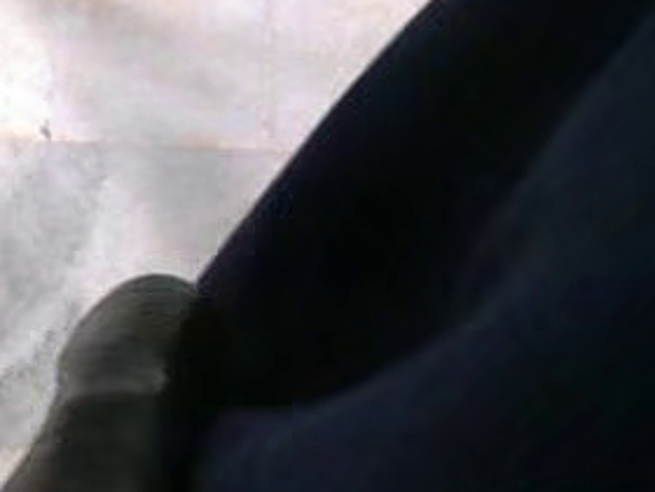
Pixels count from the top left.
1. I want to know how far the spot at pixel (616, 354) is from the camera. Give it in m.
0.063
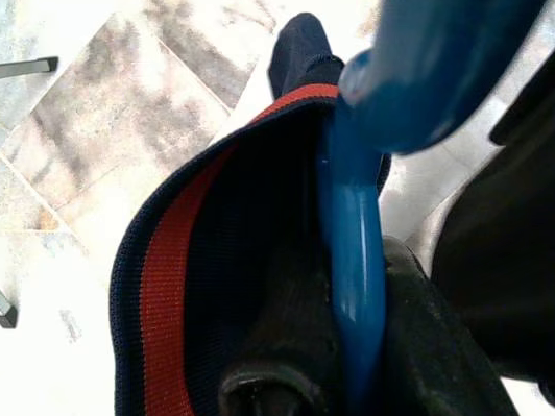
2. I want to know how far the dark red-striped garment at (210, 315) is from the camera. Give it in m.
0.090
